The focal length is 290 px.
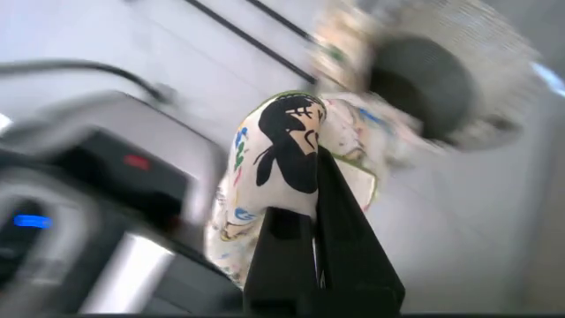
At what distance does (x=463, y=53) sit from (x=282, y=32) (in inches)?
23.02

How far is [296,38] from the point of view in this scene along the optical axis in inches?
40.72

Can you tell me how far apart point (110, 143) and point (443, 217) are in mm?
1023

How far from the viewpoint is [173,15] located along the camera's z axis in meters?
0.980

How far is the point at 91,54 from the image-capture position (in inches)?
35.99

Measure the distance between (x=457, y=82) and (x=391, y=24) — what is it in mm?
328

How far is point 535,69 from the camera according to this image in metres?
0.641

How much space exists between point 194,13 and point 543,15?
127.5cm

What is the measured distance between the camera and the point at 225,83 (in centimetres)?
96.4

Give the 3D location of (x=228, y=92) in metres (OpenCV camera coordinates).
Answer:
(-0.165, -0.221, 0.959)

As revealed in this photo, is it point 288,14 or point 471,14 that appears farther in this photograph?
point 288,14

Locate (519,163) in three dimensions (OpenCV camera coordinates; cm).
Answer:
(93.7, 2.3, 108.1)

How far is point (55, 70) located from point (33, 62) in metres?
0.068

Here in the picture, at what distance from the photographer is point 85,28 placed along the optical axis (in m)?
0.928

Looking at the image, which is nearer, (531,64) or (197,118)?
(531,64)

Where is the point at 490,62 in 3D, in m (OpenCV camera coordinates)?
(0.546, -0.245, 0.719)

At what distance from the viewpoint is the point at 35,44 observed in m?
0.894

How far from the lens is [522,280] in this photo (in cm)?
96.7

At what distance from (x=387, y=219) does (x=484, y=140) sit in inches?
18.78

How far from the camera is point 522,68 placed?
668 mm

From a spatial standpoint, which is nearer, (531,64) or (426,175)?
(531,64)
